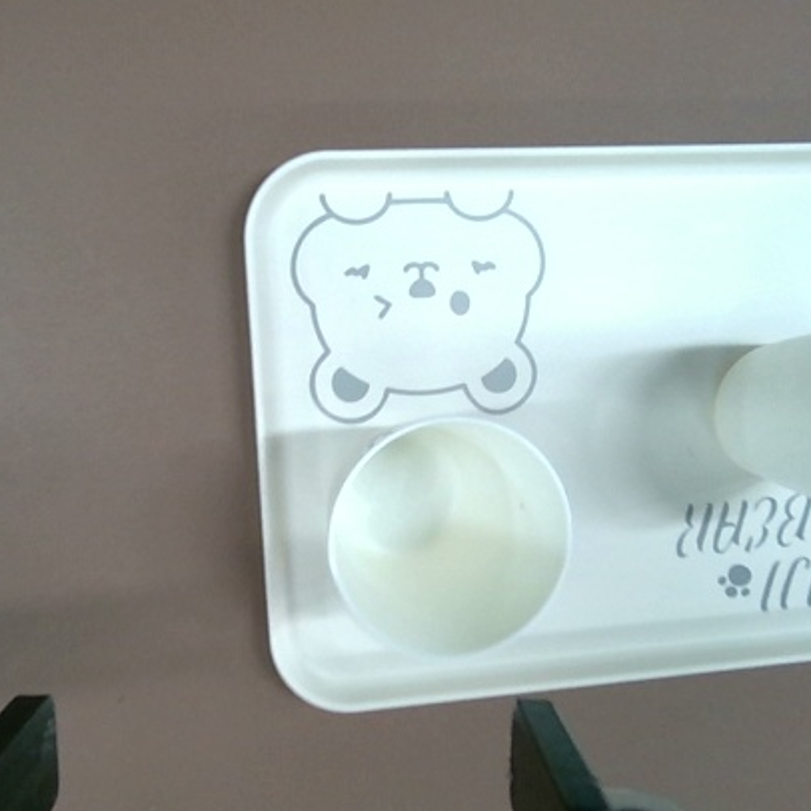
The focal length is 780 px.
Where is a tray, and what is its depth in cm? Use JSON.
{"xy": [558, 294], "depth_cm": 31.8}
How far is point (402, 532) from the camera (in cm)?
32.0
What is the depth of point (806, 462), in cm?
27.8
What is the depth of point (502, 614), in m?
0.28
